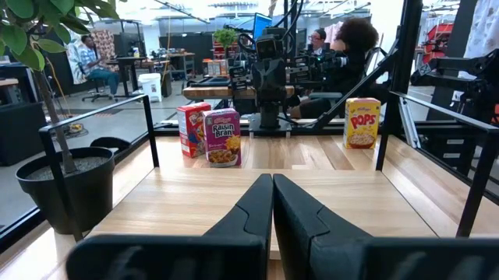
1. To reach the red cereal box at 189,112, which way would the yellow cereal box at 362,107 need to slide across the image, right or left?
Left
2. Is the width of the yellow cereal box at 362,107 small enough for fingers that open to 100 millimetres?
Yes
